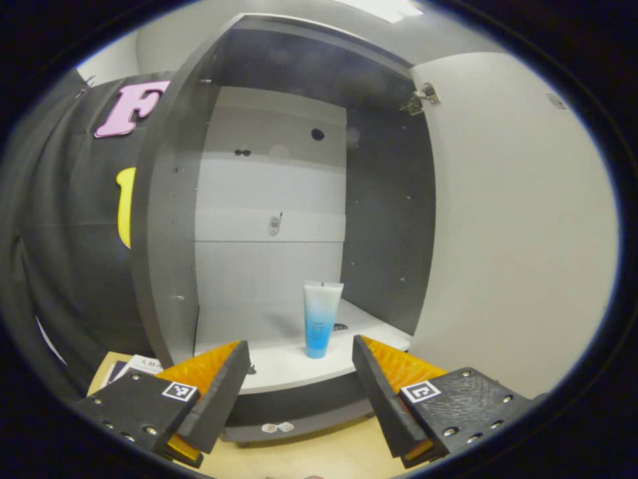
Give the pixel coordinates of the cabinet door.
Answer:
[508,225]

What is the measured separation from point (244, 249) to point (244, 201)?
0.126 metres

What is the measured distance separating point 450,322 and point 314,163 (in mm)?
519

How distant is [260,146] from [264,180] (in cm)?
10.5

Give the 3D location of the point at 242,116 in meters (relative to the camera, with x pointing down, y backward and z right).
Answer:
(-0.369, -0.441, -0.192)

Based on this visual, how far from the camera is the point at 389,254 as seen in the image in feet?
1.410

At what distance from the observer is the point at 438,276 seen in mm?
307

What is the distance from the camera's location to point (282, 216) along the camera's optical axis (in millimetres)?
505

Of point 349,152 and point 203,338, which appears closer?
point 203,338

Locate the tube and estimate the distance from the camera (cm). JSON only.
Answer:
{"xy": [320, 317], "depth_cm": 28.2}

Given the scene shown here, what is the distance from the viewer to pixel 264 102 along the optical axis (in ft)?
1.518

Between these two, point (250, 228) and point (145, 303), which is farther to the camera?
point (250, 228)

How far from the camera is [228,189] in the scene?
1.451ft

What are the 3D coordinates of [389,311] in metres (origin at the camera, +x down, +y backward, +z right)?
(0.173, -0.417, 0.156)

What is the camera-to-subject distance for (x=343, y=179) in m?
0.581

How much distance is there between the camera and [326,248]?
56.8 cm

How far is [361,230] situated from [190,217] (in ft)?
1.271

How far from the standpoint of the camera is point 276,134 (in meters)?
0.488

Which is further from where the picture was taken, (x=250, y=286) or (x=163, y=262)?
(x=250, y=286)
